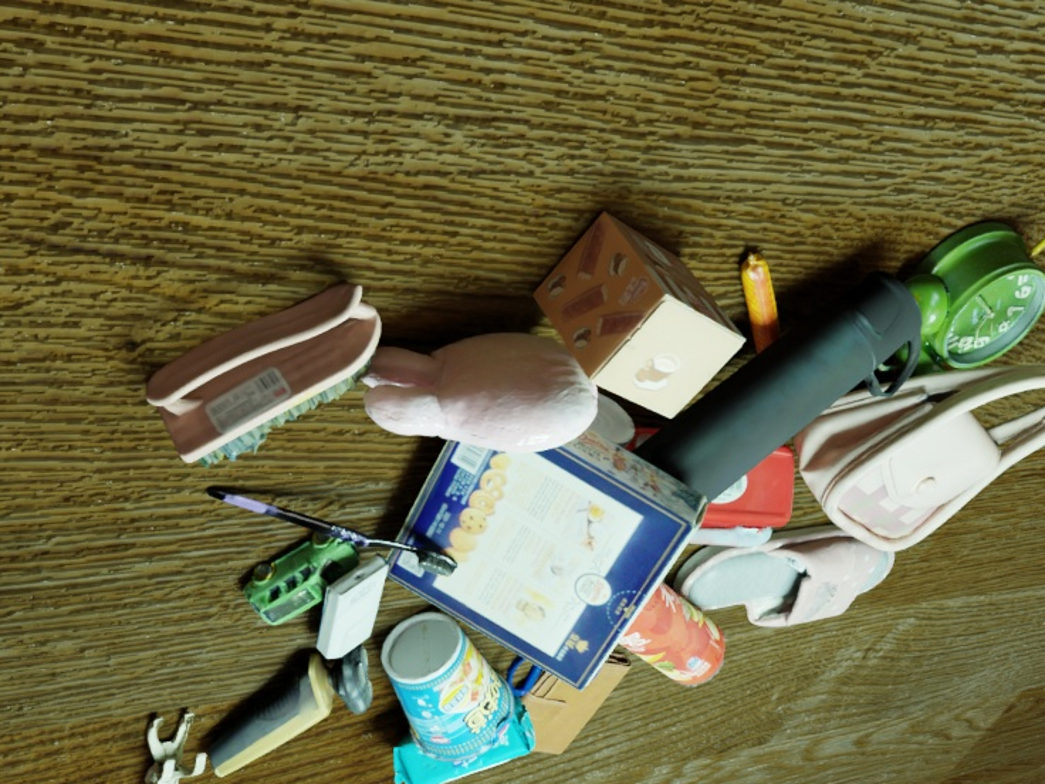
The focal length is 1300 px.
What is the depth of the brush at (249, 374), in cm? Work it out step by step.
Opposite edges: (168, 432), (375, 309)
True size parallel to the image plane ≈ 14.7 cm
Size in pixels = √((375 - 168)² + (432 - 309)²) = 241 px
Distance = focal length · true size / size in pixels = 1300 · 14.7 / 241 = 79.3 cm
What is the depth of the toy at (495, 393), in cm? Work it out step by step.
Opposite edges: (364, 395), (598, 395)
True size parallel to the image plane ≈ 15.3 cm
Size in pixels = 598 - 364 = 234 px
Distance = focal length · true size / size in pixels = 1300 · 15.3 / 234 = 85.0 cm
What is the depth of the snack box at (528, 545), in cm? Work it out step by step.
Opposite edges: (430, 468), (650, 598)
True size parallel to the image plane ≈ 18.7 cm
Size in pixels = √((650 - 430)² + (598 - 468)²) = 256 px
Distance = focal length · true size / size in pixels = 1300 · 18.7 / 256 = 95.0 cm
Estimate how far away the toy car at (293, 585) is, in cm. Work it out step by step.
Opposite edges: (249, 604), (354, 546)
True size parallel to the image plane ≈ 9.0 cm
Size in pixels = √((354 - 249)² + (604 - 546)²) = 120 px
Distance = focal length · true size / size in pixels = 1300 · 9.0 / 120 = 97.5 cm
